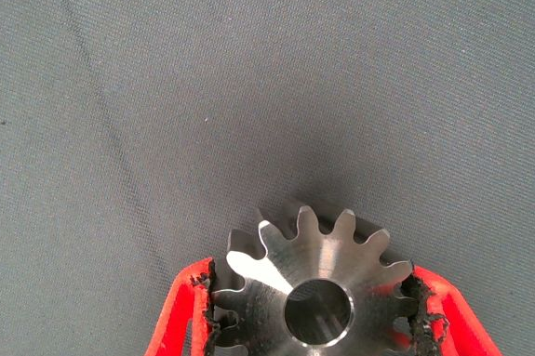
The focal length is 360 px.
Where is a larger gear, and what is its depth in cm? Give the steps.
Position in the image: (316, 310)
Edges: (231, 310), (414, 301)
Size in pixels = √((414 − 231)² + (310 − 301)²) = 183 px
True size ≈ 4.2 cm
Depth = focal length × true size / size in pixels = 360 × 4.2 / 183 = 8.3 cm
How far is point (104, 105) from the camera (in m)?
0.12
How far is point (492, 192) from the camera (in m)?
0.13
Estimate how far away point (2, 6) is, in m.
0.11
